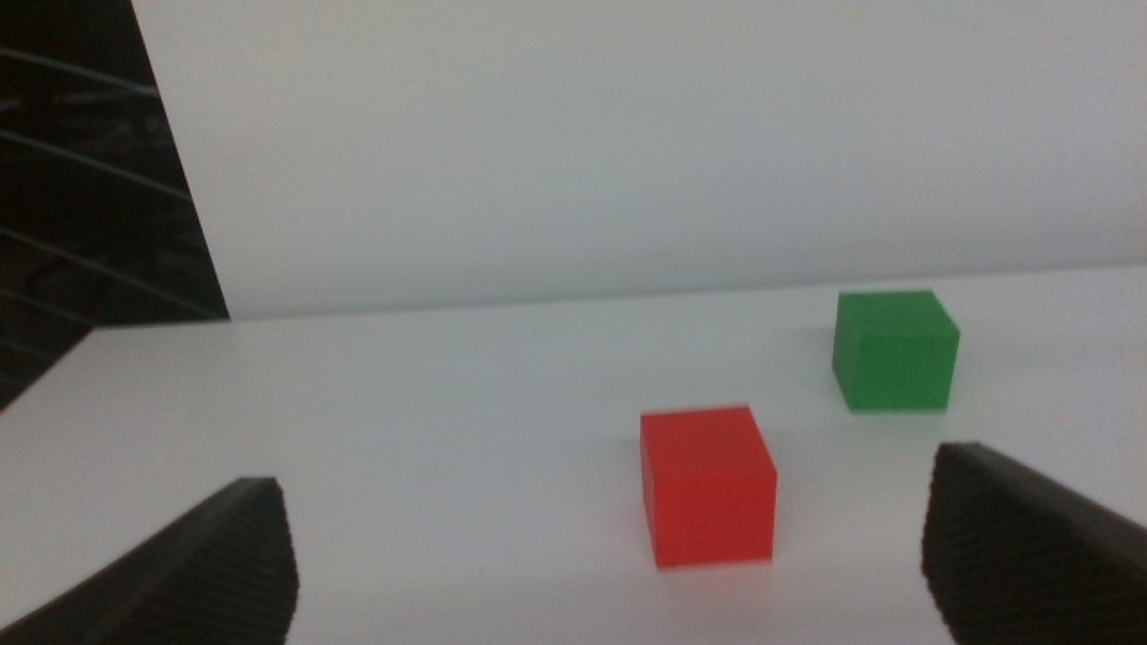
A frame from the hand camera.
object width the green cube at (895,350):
6.4 cm
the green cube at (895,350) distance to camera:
43.1 cm
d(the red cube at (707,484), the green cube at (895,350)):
16.0 cm
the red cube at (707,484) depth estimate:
33.3 cm
